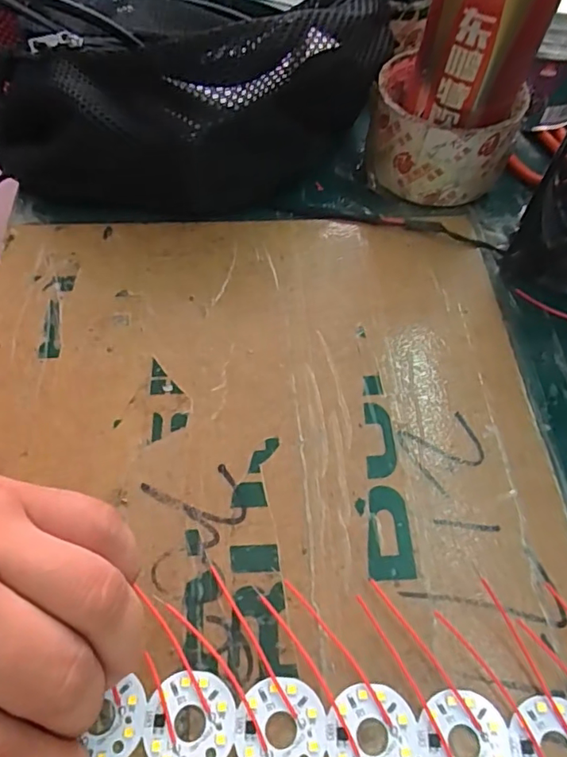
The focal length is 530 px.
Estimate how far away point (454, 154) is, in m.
0.284
